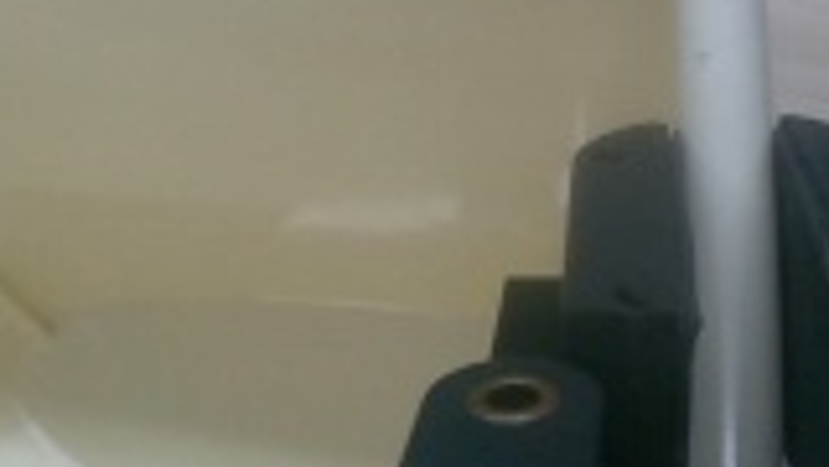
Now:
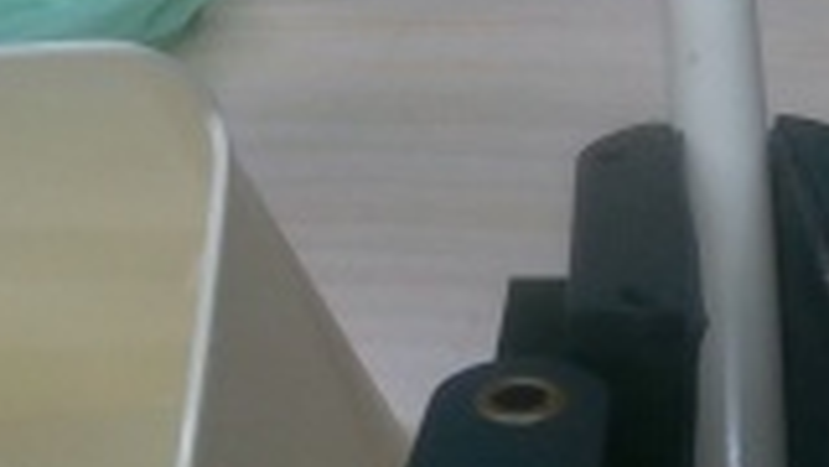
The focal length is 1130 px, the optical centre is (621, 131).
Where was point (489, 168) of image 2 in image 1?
hidden
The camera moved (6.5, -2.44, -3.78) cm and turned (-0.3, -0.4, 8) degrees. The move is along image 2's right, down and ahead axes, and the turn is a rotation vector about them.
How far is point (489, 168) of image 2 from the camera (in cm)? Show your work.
Match in image 1: hidden, so can't triangulate
Depth by eye ~ 32.0 cm
